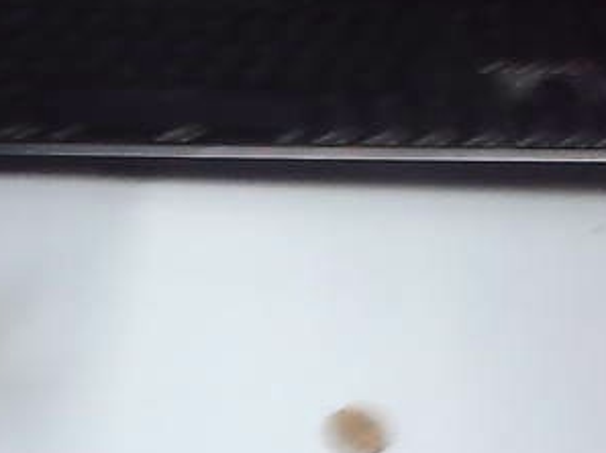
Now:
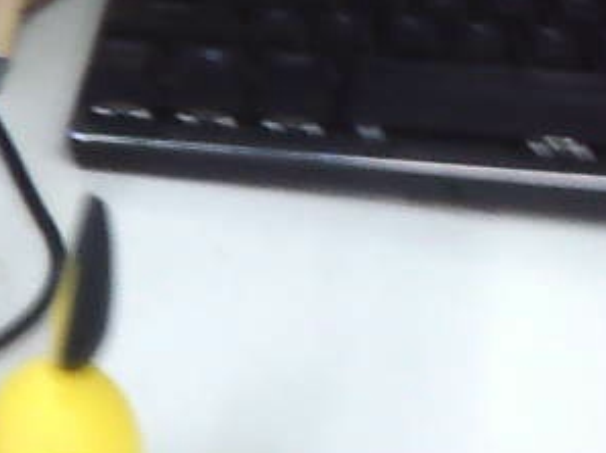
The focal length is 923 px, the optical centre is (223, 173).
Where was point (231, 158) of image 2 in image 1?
out of view
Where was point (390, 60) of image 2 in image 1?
[71, 88]
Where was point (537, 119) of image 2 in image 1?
[161, 118]
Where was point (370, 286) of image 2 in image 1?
[65, 226]
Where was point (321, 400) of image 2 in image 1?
[32, 287]
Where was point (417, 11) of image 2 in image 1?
[89, 58]
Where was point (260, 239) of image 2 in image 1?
out of view
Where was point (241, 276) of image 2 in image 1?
out of view
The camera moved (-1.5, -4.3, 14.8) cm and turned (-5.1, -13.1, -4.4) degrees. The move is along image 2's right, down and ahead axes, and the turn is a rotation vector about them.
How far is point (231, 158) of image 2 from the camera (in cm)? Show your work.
In image 1: out of view, so can't triangulate
Depth by eye: about 24.9 cm
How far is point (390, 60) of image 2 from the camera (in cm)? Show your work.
In image 1: (71, 88)
Lens distortion: small
Corrected for the turn = (71, 88) rotated by (5.1, 13.1, 4.4) degrees = (293, 2)
Shift in x = 293 - 390 = -97 px
Pixels from centre = 293 - 223 = 70 px
Depth = (focal length * move right - pixels from centre * move ahead) / shift = (923 * (-1.5) - 70 * 14.8) / (-97) = (-1384.5 - 1036) / (-97) = -2420.5 / (-97) = 25.0 cm
